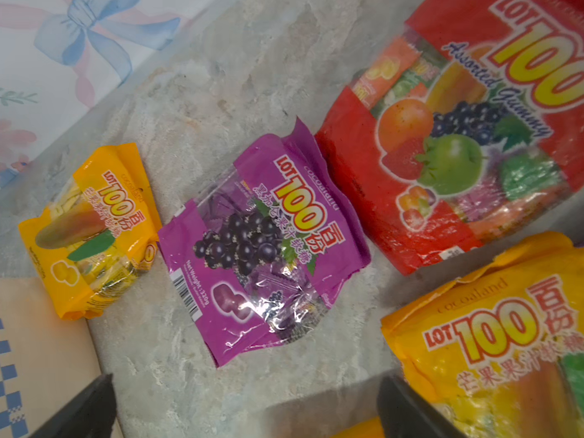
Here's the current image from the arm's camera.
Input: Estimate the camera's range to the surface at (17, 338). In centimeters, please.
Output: About 25cm.
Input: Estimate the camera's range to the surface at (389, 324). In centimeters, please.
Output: About 23cm.
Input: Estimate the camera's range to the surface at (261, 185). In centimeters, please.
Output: About 24cm.
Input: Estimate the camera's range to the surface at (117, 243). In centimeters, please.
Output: About 29cm.
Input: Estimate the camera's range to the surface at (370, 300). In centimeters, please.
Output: About 26cm.
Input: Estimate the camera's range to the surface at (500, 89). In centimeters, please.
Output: About 19cm.
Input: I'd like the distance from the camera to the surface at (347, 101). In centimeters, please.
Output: About 24cm.
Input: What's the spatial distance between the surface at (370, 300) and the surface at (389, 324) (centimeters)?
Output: About 4cm.
